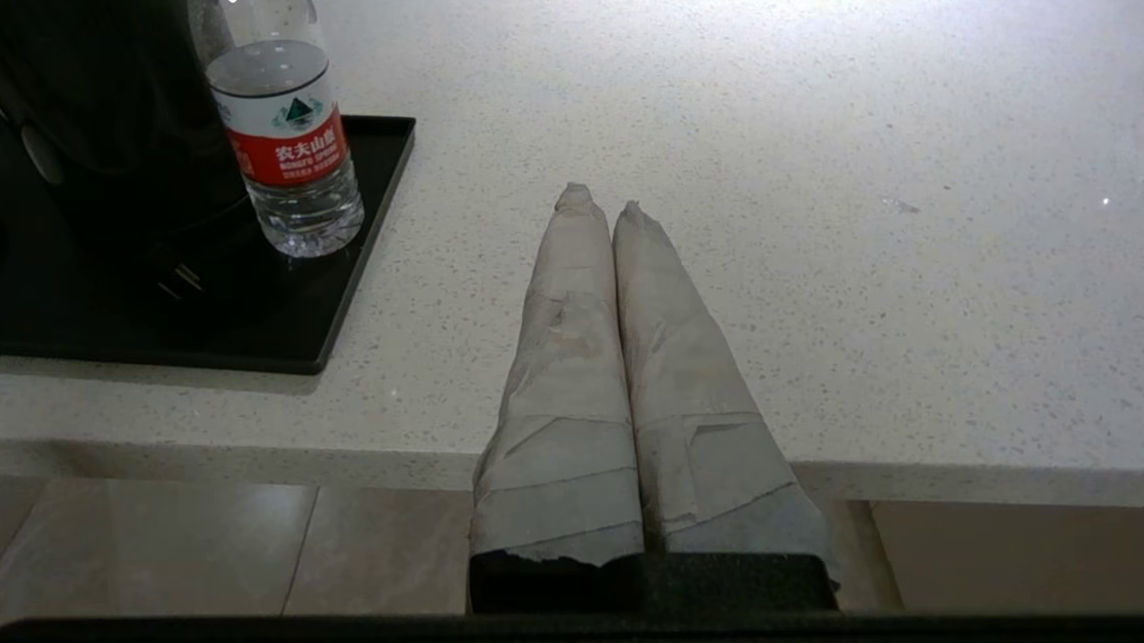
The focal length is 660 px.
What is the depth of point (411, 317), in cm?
39.4
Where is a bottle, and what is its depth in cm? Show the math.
Pixel: (255, 30)
Endpoints: (212, 90), (327, 59)
Span in pixels = √((327 − 212)² + (90 − 59)²) = 119 px
Physical span ≈ 6.1 cm
Depth = focal length × physical span / span in pixels = 660 × 6.1 / 119 = 33.8 cm
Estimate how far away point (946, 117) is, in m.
0.555
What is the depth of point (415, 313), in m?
0.396
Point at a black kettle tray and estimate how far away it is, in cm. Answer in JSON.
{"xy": [40, 300], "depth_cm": 39.4}
